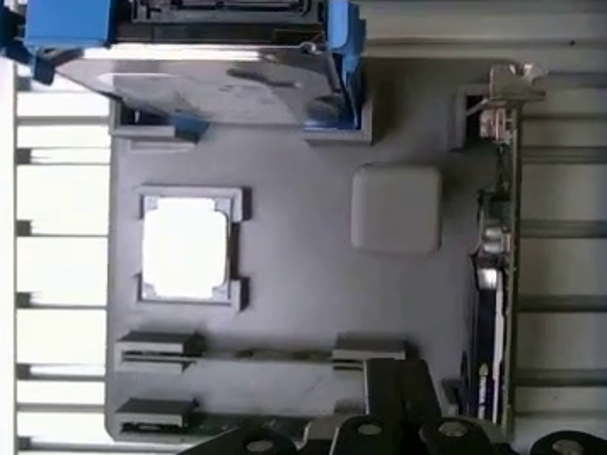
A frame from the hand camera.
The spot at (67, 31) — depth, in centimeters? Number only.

20.3

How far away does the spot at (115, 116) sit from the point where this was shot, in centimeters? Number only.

32.3

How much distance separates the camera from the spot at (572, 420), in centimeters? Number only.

35.4

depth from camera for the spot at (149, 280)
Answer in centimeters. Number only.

35.0

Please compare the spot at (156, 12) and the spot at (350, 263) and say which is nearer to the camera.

spot at (156, 12)

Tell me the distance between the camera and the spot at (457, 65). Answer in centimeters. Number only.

34.4

